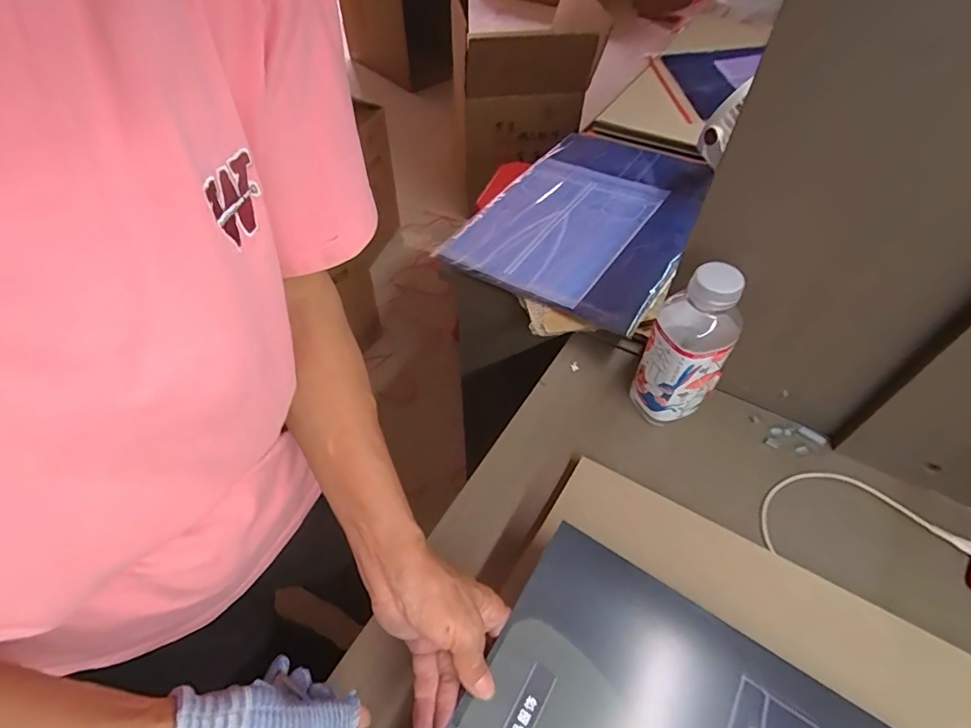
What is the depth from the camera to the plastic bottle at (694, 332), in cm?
48.9
